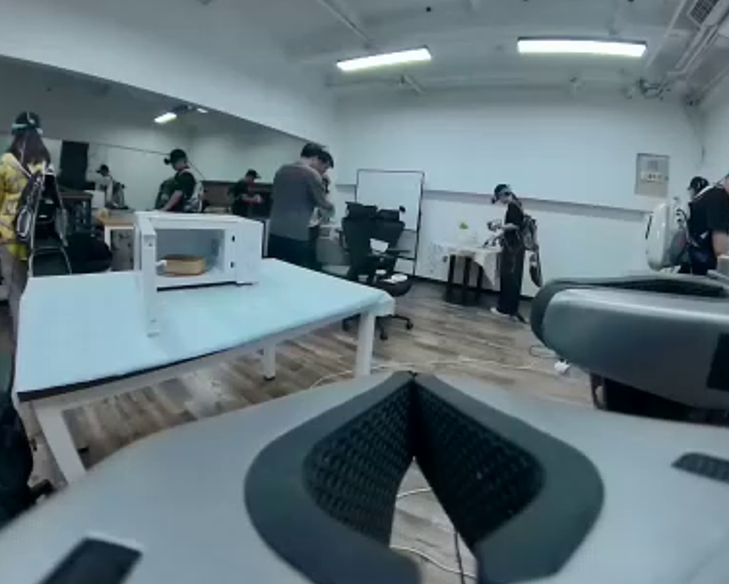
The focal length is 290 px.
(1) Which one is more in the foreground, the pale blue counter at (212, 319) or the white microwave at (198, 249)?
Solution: the pale blue counter
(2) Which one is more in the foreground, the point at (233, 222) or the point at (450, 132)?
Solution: the point at (233, 222)
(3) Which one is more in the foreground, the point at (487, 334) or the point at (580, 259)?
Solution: the point at (487, 334)
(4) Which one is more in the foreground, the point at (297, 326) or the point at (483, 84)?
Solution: the point at (297, 326)
